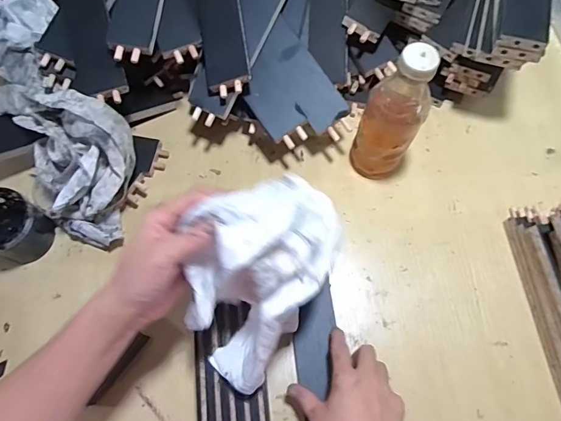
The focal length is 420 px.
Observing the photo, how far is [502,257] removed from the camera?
0.561 metres

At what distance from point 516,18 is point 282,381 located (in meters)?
0.504

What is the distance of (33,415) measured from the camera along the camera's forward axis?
31.8cm

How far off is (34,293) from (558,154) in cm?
75.0

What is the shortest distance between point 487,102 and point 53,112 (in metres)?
0.631

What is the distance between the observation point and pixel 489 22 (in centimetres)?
53.8

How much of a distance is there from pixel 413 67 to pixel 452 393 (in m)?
0.378

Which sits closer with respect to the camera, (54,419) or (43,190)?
(54,419)

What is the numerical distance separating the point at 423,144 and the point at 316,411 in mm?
404

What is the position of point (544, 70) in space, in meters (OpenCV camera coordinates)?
(0.418, -0.221, 0.674)

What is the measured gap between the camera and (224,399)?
1.467ft

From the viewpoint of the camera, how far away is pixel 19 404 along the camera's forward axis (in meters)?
0.314

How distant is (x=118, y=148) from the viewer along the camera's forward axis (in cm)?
50.6

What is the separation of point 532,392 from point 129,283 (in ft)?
1.578

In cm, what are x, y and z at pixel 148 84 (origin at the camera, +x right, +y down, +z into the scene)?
(-19.4, -18.5, 61.6)

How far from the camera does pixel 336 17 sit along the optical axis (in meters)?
0.605

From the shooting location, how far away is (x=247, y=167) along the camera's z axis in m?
0.609

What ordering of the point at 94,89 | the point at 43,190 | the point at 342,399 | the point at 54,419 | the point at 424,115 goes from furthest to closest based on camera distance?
1. the point at 43,190
2. the point at 94,89
3. the point at 424,115
4. the point at 342,399
5. the point at 54,419

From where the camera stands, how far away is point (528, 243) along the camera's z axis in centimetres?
52.4

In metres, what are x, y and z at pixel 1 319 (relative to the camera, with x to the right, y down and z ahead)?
(-0.354, 0.138, 0.524)

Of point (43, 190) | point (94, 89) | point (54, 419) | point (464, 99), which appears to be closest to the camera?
point (54, 419)

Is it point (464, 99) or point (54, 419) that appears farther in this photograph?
point (464, 99)
